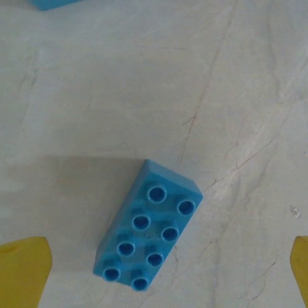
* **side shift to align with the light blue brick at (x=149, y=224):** 1.0 centimeters to the left
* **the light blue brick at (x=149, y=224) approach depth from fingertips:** 2.5 centimeters
